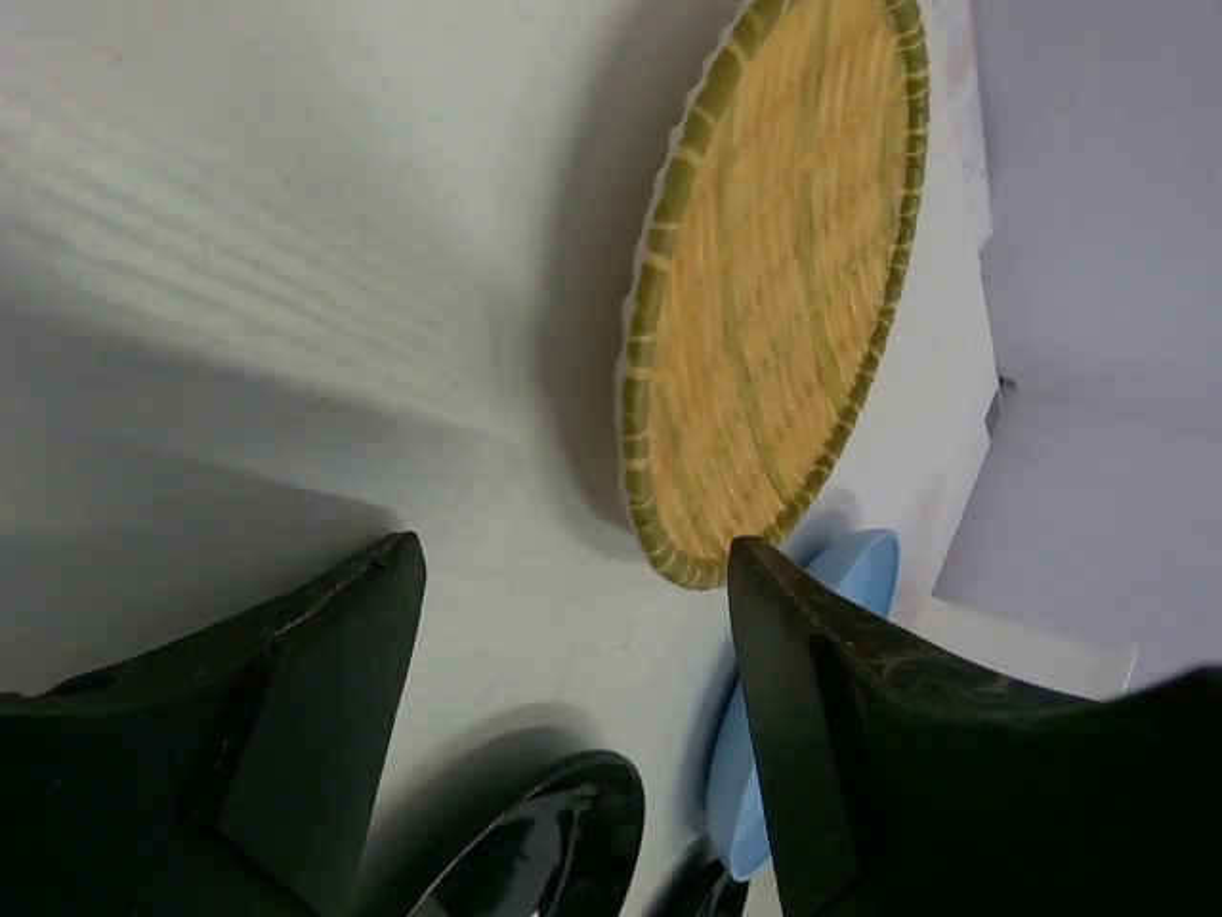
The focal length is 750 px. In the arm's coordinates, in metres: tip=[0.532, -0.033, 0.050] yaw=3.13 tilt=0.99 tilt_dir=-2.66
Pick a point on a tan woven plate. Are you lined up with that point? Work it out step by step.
Tan woven plate: at (783, 218)
Going straight down, the gripper lands at: (477, 510)
Offset right in the picture ≈ 0.110 m
Offset up in the picture ≈ 0.048 m
Picture right, in the arm's axes = (cos(yaw), sin(yaw)) = (cos(3.13), sin(3.13)) = (-1.000, 0.012)
Picture up, in the arm's axes = (-sin(yaw), cos(yaw)) = (-0.012, -1.000)
Move = offset right · picture right + offset up · picture up = 0.110 · (-1.000, 0.012) + 0.048 · (-0.012, -1.000) = (-0.111, -0.047) m
Goal = tip + move = (0.532, -0.033) + (-0.111, -0.047) = (0.421, -0.080) m
Distance to move = √((-0.111)² + (-0.047)²) = 0.121 m
Lined up (within 0.02 m)? 0.121 ≥ 0.02, so no
